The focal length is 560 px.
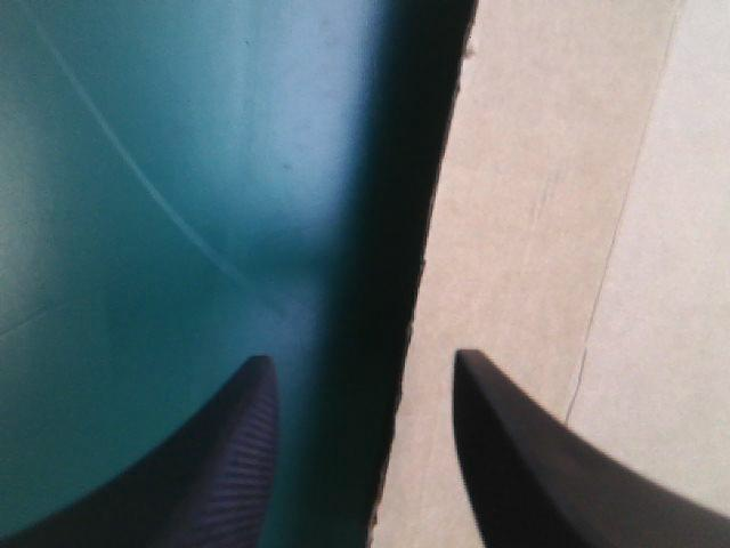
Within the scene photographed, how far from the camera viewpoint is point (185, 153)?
0.16 metres

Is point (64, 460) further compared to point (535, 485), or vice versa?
point (64, 460)

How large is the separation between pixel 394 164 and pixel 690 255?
12.8cm

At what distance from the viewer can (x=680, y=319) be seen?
8.87 inches

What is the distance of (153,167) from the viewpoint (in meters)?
0.16

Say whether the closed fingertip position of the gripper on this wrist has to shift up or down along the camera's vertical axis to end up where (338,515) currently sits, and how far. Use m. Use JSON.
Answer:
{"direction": "down", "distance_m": 0.063}

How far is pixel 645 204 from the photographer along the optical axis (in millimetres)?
209

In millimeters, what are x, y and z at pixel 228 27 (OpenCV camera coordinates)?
(-36, -60, 155)

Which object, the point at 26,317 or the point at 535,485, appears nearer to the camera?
the point at 535,485

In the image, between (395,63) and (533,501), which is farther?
(395,63)

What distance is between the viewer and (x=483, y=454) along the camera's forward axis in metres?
0.10

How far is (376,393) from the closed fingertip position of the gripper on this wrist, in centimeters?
7.6

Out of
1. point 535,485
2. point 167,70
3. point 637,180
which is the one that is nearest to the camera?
point 535,485

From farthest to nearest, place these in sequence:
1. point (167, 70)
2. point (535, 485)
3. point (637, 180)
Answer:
point (637, 180) > point (167, 70) > point (535, 485)

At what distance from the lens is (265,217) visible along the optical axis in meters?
0.17

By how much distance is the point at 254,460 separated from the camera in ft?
0.32

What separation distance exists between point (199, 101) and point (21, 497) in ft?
0.41

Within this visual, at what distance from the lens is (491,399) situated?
9.4 centimetres

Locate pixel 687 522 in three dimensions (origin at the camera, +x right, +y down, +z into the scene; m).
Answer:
(0.035, 0.030, 0.061)

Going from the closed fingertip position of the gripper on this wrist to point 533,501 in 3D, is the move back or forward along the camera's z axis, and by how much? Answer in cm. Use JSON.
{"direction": "back", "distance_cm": 4.9}

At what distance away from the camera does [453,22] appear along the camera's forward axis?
173 mm

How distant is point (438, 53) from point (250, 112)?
0.198 feet

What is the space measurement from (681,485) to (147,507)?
0.832ft

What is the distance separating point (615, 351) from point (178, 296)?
0.16 meters

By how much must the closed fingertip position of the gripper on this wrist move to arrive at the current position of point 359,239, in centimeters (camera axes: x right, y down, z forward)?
(-0.2, -3.4, 5.9)

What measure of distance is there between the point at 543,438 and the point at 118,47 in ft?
0.45

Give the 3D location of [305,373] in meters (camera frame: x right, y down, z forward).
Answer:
(-0.018, 0.042, 0.184)
